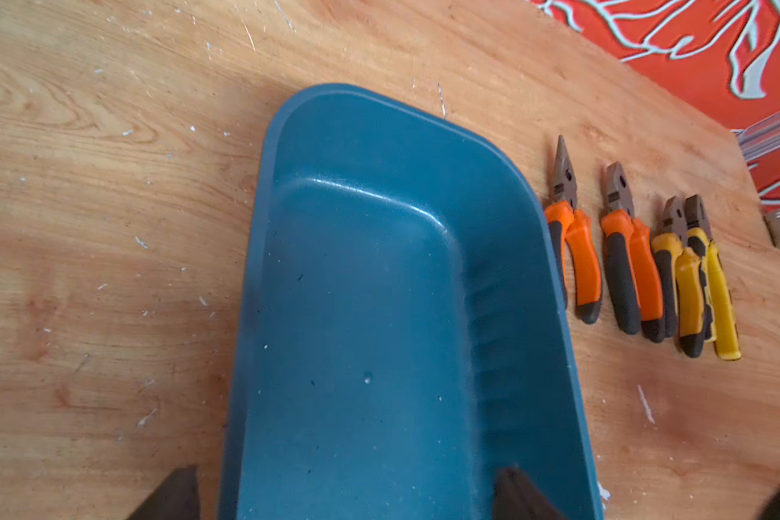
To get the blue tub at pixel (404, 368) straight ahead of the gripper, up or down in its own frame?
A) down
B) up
A
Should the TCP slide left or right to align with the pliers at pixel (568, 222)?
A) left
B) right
B
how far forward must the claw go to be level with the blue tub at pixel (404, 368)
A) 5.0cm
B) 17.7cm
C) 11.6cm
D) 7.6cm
C
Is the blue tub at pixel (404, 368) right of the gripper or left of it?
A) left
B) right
B
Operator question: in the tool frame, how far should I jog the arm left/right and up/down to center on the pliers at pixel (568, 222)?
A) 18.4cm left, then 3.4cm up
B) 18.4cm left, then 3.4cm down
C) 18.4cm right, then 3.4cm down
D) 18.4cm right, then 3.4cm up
C
